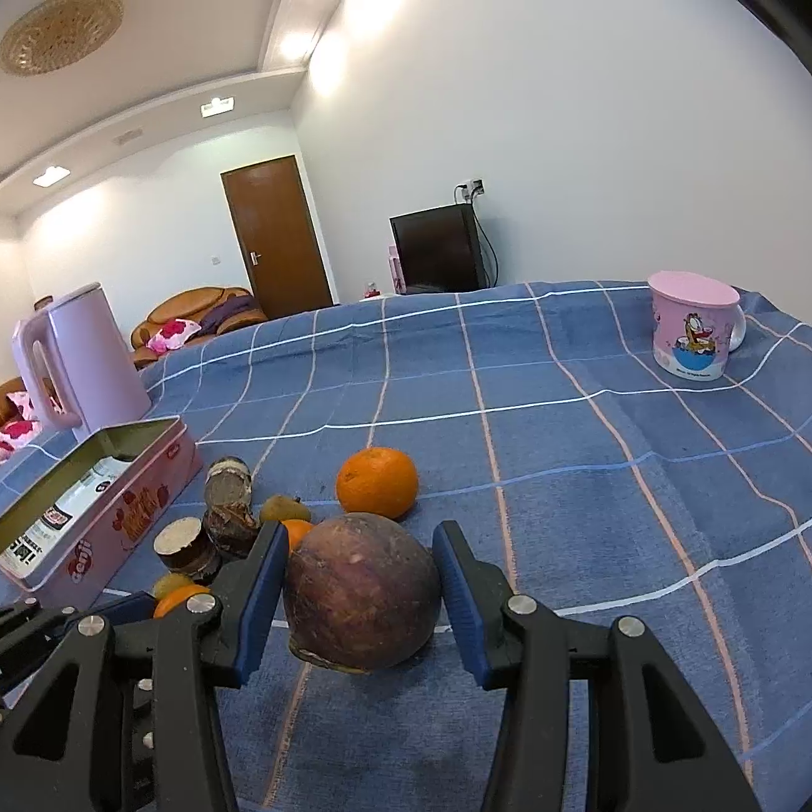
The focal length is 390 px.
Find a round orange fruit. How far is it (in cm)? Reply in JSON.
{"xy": [379, 480], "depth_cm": 20.2}
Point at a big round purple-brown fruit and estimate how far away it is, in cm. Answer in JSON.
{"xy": [361, 588], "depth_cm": 9.2}
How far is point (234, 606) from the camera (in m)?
0.075
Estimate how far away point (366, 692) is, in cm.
12.7
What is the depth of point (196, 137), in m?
3.145
